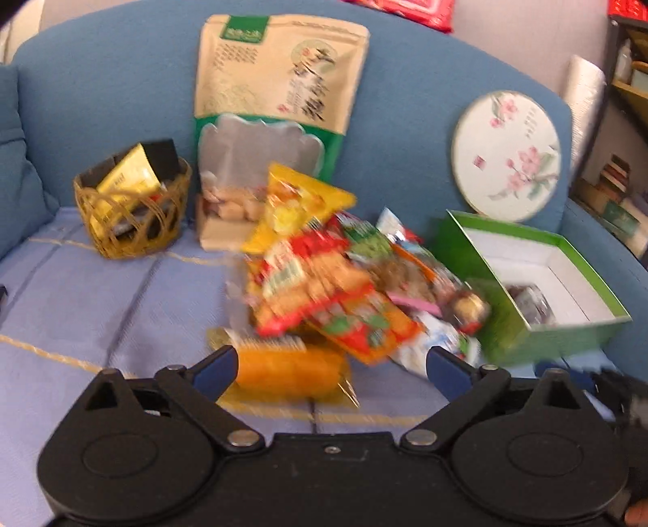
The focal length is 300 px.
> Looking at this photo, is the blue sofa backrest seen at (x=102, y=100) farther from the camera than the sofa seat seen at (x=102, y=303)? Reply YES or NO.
YES
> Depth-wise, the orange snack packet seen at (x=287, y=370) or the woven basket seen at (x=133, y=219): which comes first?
Looks like the orange snack packet.
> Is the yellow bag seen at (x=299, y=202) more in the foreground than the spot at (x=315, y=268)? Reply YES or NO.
NO
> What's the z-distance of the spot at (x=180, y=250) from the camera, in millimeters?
296 mm.
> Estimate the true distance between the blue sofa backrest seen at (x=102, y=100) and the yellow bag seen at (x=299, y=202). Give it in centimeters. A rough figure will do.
The distance is about 33 cm.
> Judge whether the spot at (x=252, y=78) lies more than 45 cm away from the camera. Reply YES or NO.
NO
